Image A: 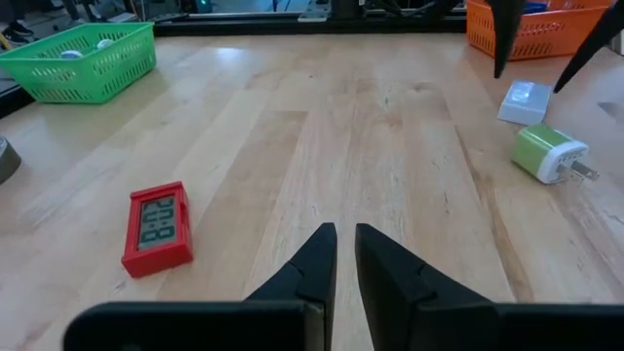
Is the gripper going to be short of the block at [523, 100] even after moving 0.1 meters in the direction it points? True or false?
True
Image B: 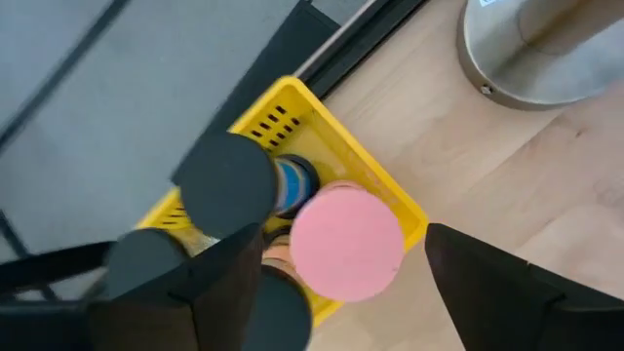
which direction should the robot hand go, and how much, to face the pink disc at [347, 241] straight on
You'd go 0.005 meters right and 0.022 meters down.
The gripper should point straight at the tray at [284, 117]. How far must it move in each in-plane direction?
I'd say 0.030 meters left and 0.024 meters up.
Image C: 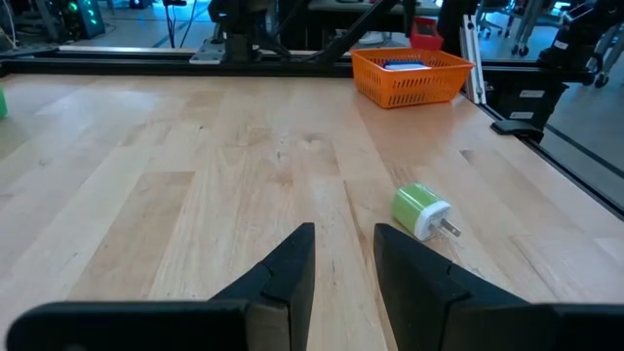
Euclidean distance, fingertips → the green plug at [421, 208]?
I'd put it at 0.133 meters.
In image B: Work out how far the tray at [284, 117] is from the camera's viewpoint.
0.200 meters.
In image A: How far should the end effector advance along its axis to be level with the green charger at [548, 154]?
About 0.103 meters.
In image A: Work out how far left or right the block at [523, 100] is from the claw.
My estimate is 0.177 meters right.
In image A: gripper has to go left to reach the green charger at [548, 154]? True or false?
False
